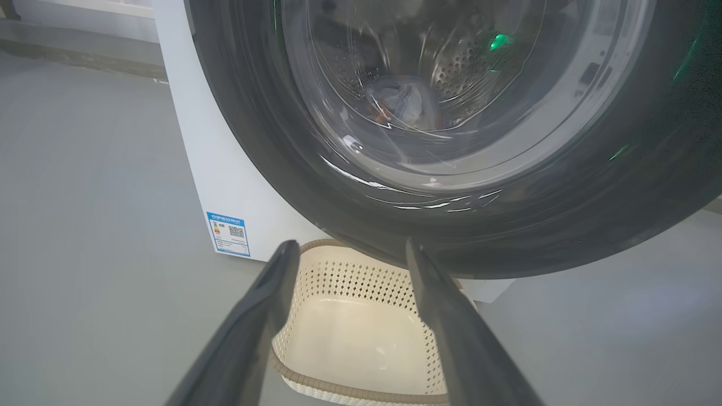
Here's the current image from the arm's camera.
Operator: Locate a white washing machine and estimate the distance from the camera (centimetres). If something is missing from the image, reply 'NOT_FOUND'.
Robot: [242, 186], 43.2 centimeters
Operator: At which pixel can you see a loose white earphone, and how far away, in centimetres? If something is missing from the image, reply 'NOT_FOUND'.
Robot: NOT_FOUND
